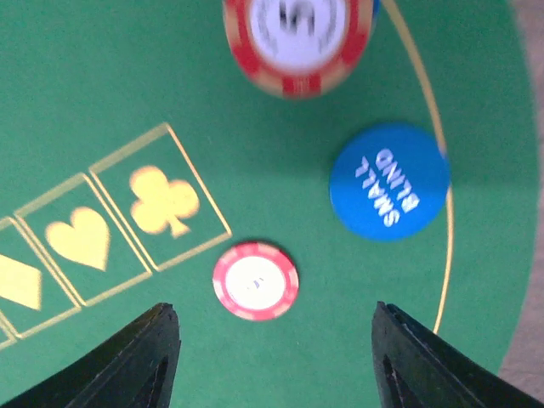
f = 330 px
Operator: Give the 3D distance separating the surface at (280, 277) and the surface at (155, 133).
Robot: 3.3 inches
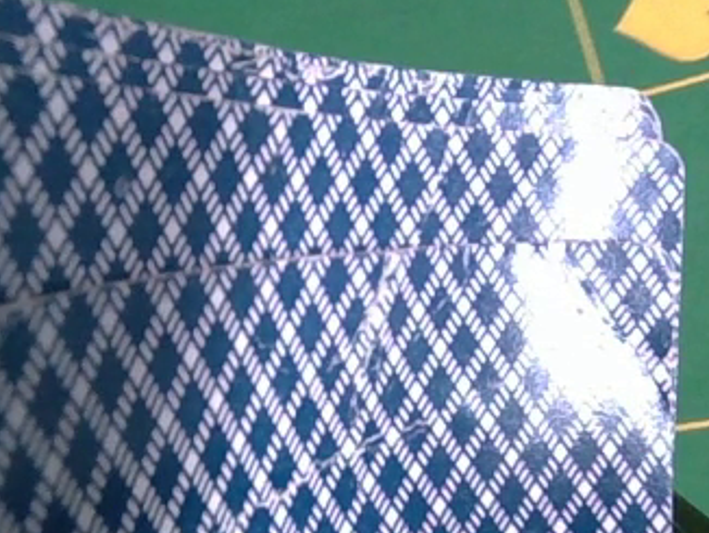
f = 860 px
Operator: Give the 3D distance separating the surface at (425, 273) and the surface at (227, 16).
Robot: 7.8 inches
